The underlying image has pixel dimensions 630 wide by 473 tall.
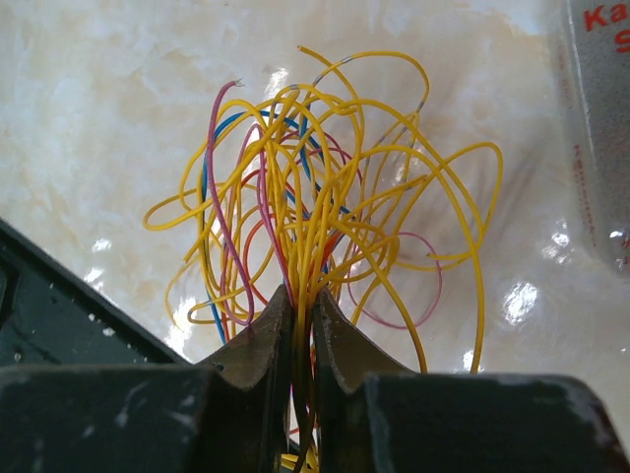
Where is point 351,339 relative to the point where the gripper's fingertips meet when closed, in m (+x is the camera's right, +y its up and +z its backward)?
(0.012, -0.003, 0.058)

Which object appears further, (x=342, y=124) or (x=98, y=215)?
(x=98, y=215)

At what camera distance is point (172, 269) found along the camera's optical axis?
0.259m

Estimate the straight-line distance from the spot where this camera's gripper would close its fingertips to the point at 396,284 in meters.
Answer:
0.077

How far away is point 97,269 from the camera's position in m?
0.283

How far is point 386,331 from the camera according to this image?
216 mm

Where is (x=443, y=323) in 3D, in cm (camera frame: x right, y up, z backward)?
(6.8, -4.4, -20.4)

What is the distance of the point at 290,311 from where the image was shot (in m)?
0.114

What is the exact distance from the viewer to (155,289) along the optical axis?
268mm

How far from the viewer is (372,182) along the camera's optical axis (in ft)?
0.666

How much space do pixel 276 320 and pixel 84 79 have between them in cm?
24.6

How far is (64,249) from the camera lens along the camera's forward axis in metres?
0.291

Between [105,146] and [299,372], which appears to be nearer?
[299,372]

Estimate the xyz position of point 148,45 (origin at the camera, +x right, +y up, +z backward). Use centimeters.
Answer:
(-10.2, 11.9, -23.4)

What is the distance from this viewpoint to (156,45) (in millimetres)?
232

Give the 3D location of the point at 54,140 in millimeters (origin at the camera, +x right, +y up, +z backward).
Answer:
(-187, 71, -274)

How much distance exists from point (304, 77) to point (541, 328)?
17.6cm

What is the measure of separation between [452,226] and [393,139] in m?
0.053

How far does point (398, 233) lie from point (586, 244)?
0.280 ft

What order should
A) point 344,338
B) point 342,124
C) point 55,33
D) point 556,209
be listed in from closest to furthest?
1. point 344,338
2. point 556,209
3. point 342,124
4. point 55,33

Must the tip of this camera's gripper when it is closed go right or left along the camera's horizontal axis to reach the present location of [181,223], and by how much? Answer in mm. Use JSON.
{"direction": "left", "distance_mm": 82}

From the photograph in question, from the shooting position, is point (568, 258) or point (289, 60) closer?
point (568, 258)

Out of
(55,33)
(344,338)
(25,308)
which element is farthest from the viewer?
(25,308)

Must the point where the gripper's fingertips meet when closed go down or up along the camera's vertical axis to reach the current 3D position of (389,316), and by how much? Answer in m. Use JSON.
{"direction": "down", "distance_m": 0.022}

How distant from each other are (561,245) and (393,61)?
119mm

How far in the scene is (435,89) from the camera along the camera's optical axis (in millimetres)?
185

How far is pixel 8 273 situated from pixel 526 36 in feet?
1.283
